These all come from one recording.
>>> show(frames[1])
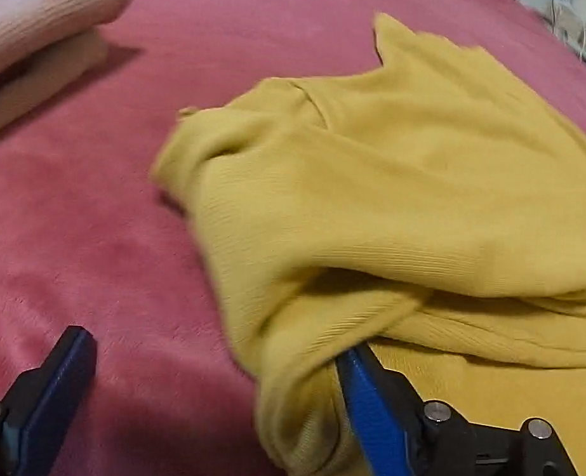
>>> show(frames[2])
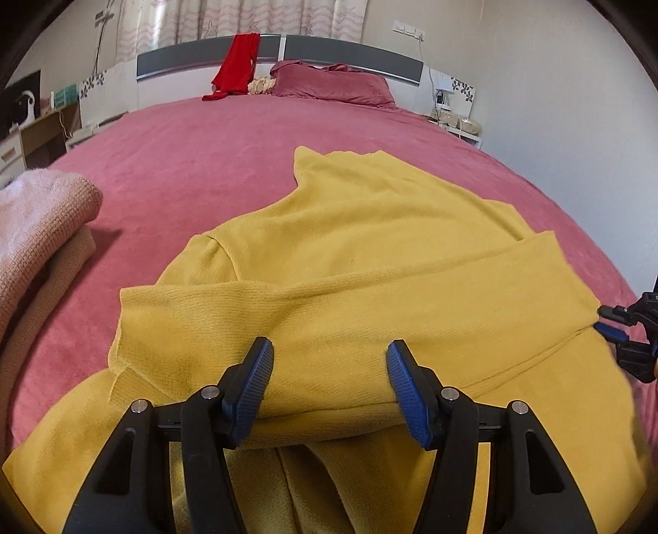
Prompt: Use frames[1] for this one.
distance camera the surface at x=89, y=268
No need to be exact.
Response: 5 inches

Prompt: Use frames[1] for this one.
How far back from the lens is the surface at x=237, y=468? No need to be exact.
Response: 4 inches

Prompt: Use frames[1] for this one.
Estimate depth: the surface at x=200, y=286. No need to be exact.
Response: 5 inches

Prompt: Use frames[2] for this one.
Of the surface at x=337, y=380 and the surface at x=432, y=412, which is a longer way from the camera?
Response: the surface at x=337, y=380

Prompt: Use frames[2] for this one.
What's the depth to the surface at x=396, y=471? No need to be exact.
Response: 4 inches

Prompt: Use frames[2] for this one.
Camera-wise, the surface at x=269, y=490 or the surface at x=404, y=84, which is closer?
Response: the surface at x=269, y=490

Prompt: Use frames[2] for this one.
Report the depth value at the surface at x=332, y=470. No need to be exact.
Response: 4 inches

